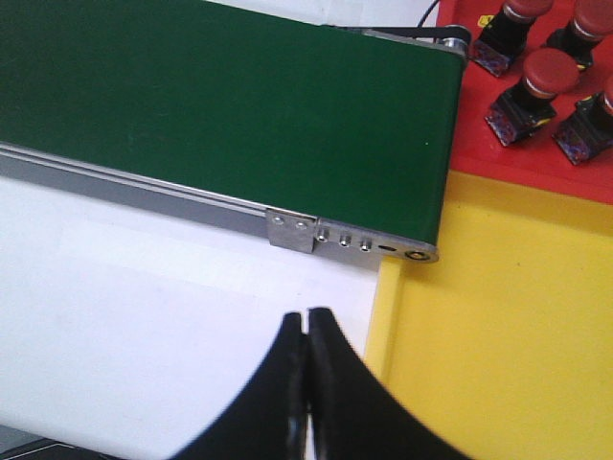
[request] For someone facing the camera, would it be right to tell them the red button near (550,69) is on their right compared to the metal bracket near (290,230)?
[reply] No.
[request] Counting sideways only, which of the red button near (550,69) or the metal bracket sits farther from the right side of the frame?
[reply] The metal bracket.
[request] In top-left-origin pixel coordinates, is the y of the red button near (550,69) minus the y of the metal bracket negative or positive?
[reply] Negative.
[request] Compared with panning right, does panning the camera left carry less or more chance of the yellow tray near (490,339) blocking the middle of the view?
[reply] Less.
